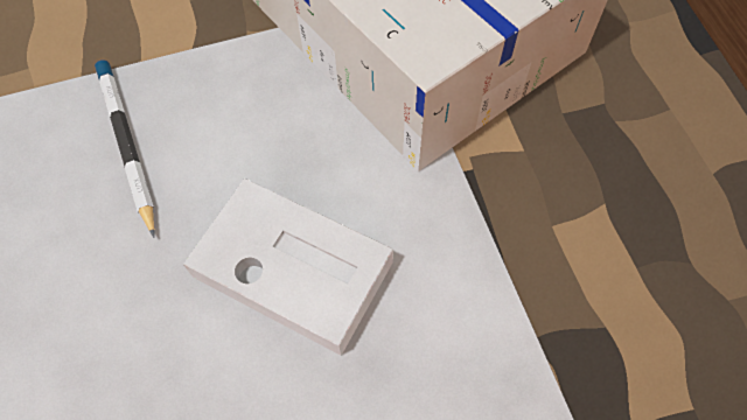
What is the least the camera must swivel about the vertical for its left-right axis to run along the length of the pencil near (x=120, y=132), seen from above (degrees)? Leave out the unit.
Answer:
67
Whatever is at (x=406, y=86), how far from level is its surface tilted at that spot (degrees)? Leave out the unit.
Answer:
90
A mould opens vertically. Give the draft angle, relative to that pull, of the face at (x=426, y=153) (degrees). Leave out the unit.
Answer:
0
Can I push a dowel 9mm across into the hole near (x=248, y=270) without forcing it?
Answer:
Yes
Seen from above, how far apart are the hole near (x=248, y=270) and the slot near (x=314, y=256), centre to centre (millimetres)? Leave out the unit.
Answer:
33
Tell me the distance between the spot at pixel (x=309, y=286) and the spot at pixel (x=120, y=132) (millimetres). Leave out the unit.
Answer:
148
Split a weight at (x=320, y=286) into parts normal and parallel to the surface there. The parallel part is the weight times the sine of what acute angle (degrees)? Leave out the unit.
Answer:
0
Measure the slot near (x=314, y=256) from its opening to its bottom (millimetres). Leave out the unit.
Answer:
3
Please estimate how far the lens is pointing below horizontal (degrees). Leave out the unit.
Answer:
63
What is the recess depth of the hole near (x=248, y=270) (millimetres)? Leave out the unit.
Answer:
11
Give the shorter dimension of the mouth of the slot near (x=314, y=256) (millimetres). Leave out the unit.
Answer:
10
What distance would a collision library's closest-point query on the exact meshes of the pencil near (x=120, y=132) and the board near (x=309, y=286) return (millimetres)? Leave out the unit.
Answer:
28
